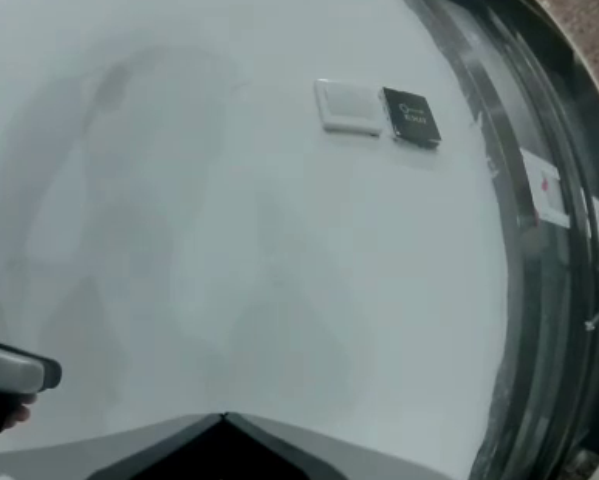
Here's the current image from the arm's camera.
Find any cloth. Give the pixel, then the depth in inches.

The camera can't see the cloth from here.

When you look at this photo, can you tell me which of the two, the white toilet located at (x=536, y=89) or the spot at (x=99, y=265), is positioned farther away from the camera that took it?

The camera can't see the white toilet from here.

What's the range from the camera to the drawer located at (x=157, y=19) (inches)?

I'd need a view that shows the drawer, and this one doesn't.

